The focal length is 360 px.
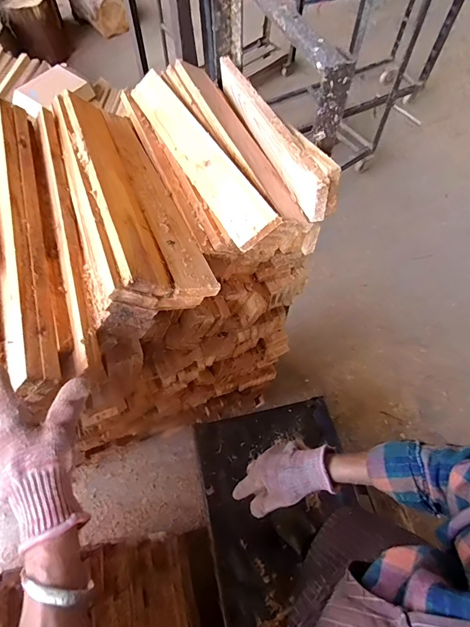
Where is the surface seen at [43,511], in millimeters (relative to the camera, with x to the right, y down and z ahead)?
(-161, 167, 301)

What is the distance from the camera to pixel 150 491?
182.2cm

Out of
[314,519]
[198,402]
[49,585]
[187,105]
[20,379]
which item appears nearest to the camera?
[49,585]

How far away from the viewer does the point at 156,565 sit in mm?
1102

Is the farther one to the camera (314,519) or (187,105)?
(314,519)

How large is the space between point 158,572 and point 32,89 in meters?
2.58

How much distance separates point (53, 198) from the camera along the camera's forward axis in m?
0.56

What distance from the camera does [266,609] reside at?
1030 mm

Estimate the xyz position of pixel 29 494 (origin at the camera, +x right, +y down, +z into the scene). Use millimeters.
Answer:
(-174, 153, 303)

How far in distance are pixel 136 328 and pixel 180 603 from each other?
130.7 cm

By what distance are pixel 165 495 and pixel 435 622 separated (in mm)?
1817

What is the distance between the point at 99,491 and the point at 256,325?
142.9 centimetres

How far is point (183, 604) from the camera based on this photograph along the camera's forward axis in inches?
51.91

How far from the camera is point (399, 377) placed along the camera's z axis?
215.5 cm

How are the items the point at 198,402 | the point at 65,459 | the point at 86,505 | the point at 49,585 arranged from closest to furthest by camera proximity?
the point at 49,585, the point at 65,459, the point at 198,402, the point at 86,505

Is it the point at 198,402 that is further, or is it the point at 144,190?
the point at 198,402

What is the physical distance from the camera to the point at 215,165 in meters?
0.60

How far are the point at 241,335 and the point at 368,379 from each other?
1426 millimetres

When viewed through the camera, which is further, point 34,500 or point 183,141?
point 183,141

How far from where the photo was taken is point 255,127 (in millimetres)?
694

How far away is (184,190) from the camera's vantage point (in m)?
0.66

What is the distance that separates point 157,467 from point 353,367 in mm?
1225

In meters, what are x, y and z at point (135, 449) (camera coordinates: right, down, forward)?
(-0.515, 0.701, 1.848)
